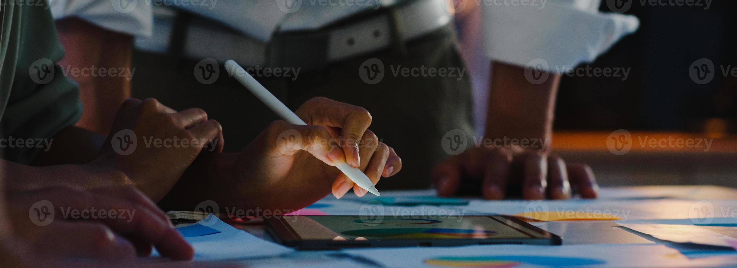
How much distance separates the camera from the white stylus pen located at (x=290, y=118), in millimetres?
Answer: 775
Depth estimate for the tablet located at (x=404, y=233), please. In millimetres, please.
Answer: 682
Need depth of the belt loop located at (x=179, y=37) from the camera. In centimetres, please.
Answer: 111.2
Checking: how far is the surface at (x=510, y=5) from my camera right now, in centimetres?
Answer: 128.0
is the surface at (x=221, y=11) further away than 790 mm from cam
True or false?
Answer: True.
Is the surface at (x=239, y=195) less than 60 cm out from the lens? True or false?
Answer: False.
